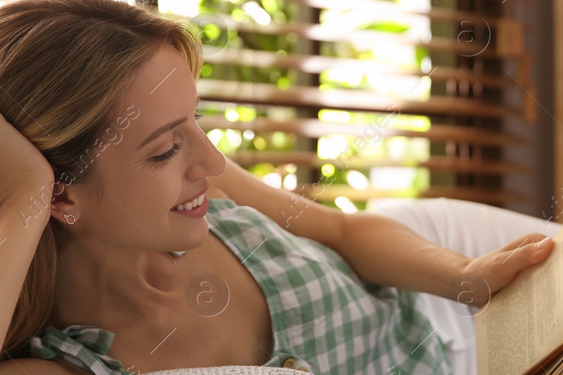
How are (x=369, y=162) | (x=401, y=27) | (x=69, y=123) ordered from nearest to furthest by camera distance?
(x=69, y=123), (x=369, y=162), (x=401, y=27)

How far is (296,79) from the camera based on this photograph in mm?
2228

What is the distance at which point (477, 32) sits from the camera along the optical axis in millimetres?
2439

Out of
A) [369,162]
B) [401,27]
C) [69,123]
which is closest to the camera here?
[69,123]

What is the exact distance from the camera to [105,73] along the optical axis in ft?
3.08

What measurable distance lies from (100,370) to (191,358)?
114mm

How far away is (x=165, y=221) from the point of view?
95 centimetres

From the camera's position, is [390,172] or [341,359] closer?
[341,359]

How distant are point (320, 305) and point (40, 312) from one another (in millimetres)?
347

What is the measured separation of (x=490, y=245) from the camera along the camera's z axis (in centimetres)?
143

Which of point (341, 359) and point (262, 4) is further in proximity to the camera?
point (262, 4)

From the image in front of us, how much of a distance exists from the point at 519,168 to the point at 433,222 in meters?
0.97

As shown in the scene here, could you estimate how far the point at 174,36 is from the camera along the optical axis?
1.04 metres

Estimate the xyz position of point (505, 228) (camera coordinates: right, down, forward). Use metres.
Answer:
(0.39, 0.07, 1.45)

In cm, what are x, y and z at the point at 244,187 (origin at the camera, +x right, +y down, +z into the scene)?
(-6, 0, 131)

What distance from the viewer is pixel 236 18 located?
6.84 ft

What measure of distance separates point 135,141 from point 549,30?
78.6 inches

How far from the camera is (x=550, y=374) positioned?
2.29 ft

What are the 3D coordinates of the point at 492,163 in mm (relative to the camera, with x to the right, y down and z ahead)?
(611, -71, 2432)

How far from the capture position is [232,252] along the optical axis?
116cm

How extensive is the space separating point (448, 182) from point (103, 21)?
1.65 metres

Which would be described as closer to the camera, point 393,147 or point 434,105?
point 434,105

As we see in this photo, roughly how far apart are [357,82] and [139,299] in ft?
5.33
